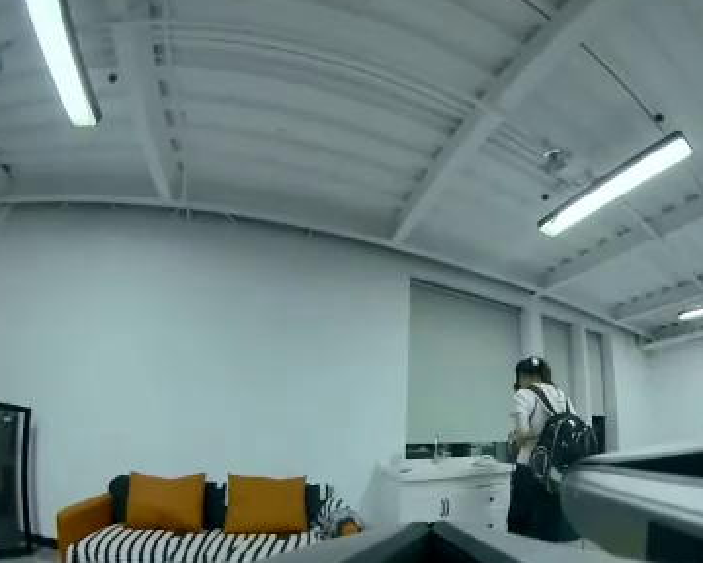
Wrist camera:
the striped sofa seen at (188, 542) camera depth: 1.2 m
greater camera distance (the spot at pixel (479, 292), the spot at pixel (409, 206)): The spot at pixel (479, 292)
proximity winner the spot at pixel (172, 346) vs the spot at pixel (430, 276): The spot at pixel (172, 346)
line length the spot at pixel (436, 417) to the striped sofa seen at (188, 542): 2.1 m
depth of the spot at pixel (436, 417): 2.4 m
